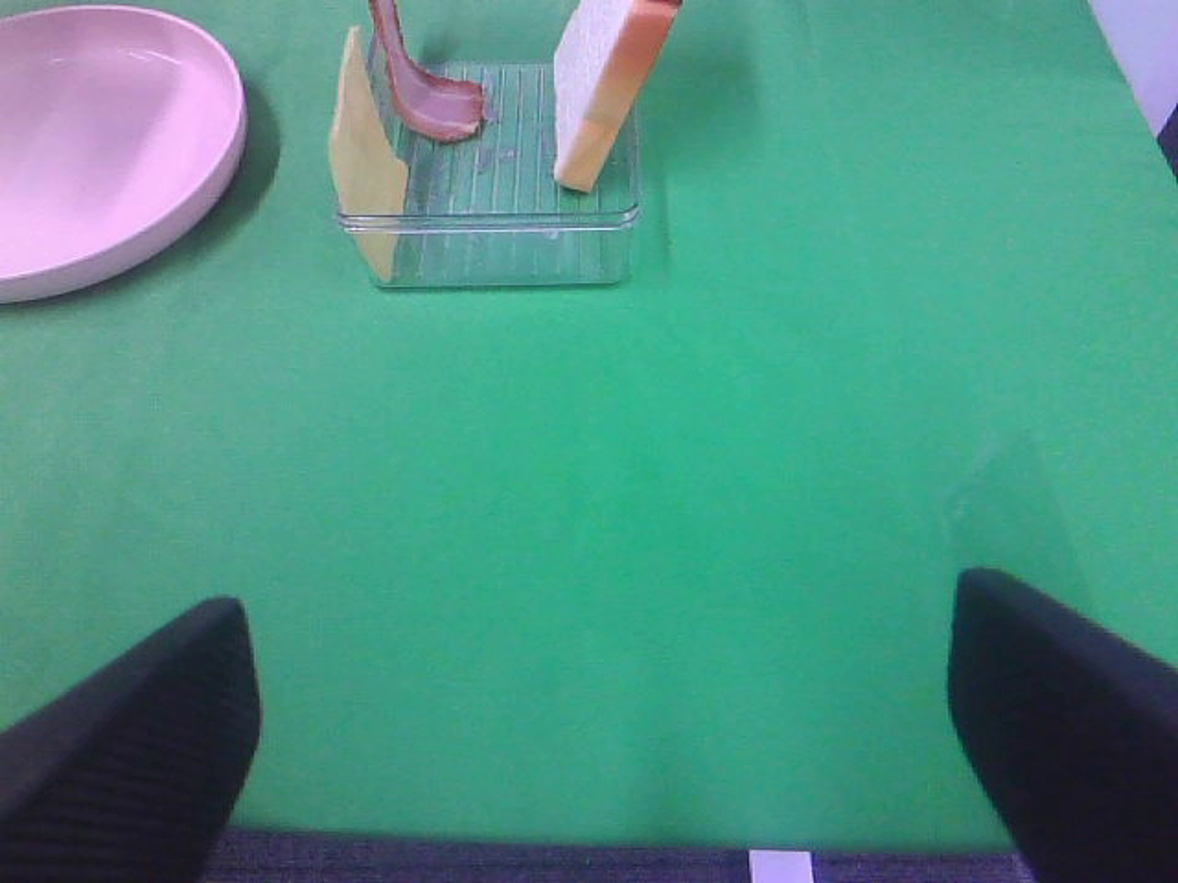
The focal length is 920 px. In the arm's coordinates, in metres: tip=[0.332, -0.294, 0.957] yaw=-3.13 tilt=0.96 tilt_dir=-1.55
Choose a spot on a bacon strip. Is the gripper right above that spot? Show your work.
Bacon strip: pixel (438, 109)
Where the gripper would land: (584, 879)
Gap right in the image ≈ -0.077 m
Gap up in the image ≈ 0.374 m
Image right, in the arm's axes = (cos(yaw), sin(yaw)) = (cos(-3.13), sin(-3.13)) = (-1.000, -0.012)
Image up, in the arm's axes = (-sin(yaw), cos(yaw)) = (0.012, -1.000)
Move = gap right · image right + gap up · image up = -0.077 · (-1.000, -0.012) + 0.374 · (0.012, -1.000) = (0.081, -0.373) m
Target = tip + move = (0.332, -0.294) + (0.081, -0.373) = (0.413, -0.667) m
Distance to move = √(0.081² + (-0.373)²) = 0.382 m
Lined up (within 0.02 m)? 0.382 ≥ 0.02, so no
